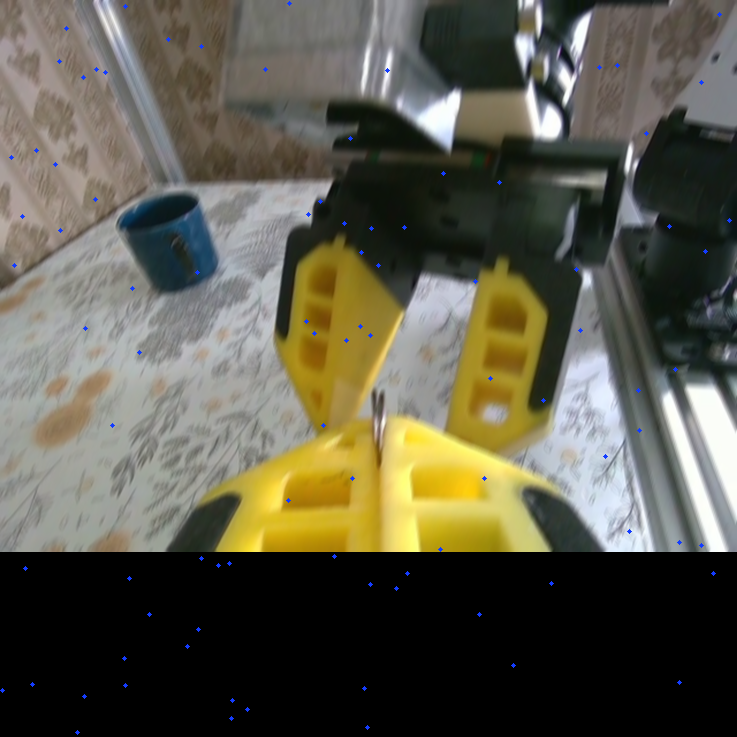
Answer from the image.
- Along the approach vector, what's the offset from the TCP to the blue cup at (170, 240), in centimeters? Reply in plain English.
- That'd be 36.6 centimetres.
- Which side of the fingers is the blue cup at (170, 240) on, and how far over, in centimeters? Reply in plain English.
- Approximately 21.3 centimetres to the left.
